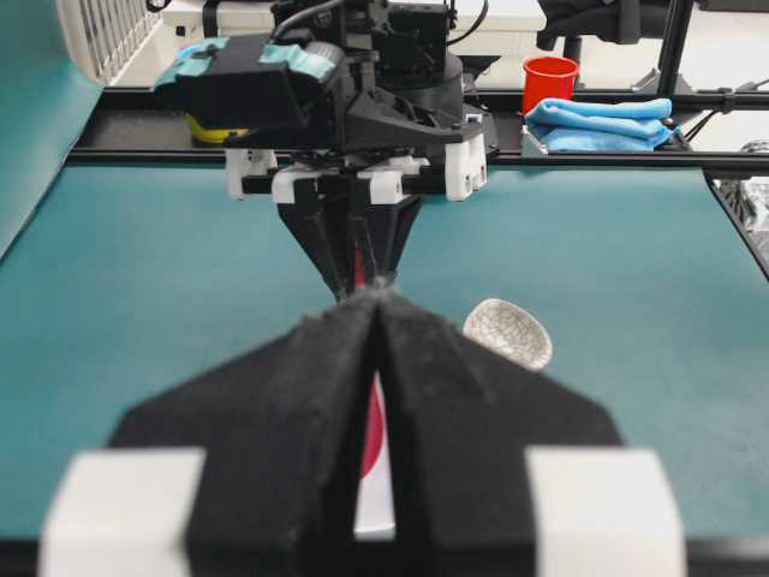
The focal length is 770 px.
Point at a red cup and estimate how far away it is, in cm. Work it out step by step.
Location: (549, 82)
Edges: (523, 85), (573, 85)
Apparent size = 573 - 523 = 50 px
Real size ~ 5.8 cm
Depth = focal length * real size / apparent size = 770 * 5.8 / 50 = 89.3 cm
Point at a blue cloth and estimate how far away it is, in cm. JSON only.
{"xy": [601, 118], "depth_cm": 84.0}
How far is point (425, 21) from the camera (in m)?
0.591
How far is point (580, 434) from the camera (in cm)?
6.4
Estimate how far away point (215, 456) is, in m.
0.061
